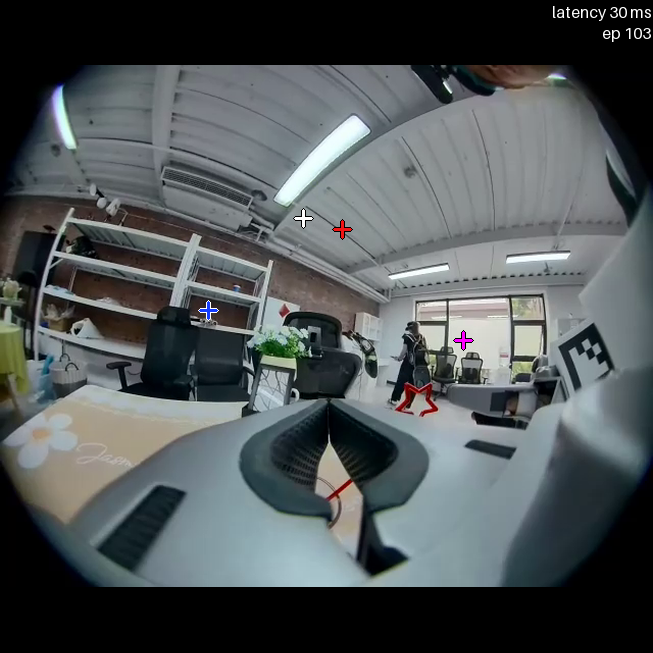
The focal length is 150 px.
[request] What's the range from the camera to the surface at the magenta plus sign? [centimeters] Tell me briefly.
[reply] 304cm.
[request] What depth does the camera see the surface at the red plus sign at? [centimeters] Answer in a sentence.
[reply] I'd estimate 225cm.
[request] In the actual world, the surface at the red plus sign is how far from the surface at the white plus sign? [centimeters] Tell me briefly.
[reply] Around 64cm.
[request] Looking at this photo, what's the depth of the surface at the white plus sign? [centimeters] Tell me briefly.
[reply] Close to 208cm.
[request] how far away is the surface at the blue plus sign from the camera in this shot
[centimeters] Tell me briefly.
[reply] Roughly 183cm.
